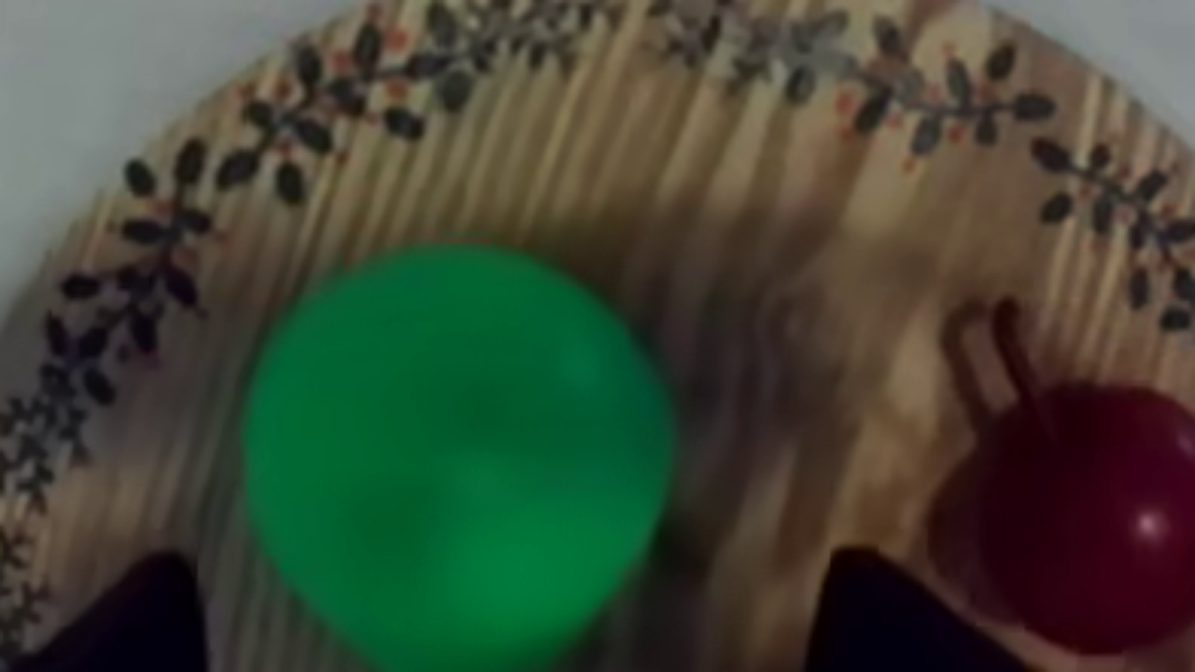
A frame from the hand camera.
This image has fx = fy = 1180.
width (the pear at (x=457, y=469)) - 2.7 in
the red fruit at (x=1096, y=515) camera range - 7.3 in
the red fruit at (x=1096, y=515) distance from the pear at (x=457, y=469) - 4.4 in
